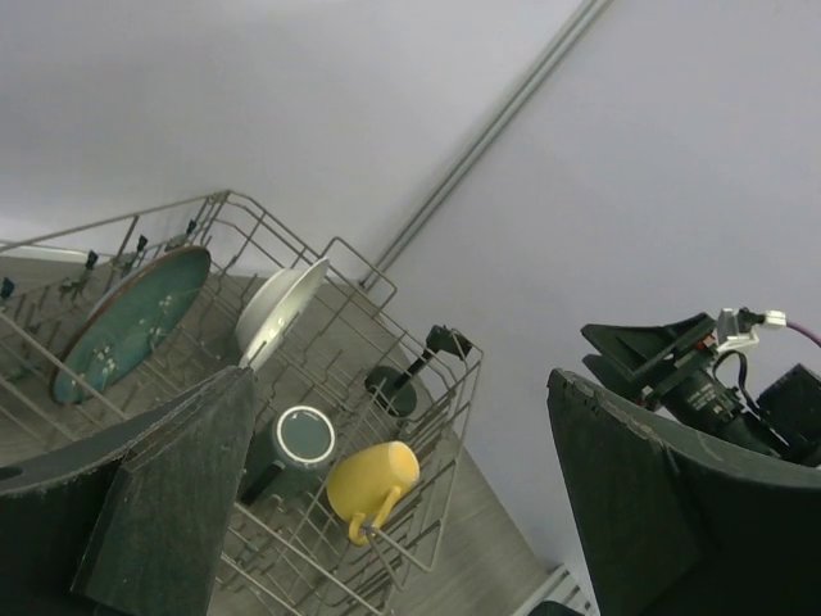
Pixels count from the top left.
the yellow mug width estimate	4.8 in
the yellow mug distance to camera	24.1 in
the teal plate at (141, 311) to the yellow mug at (368, 481) dist	13.0 in
the teal plate distance from viewpoint	22.2 in
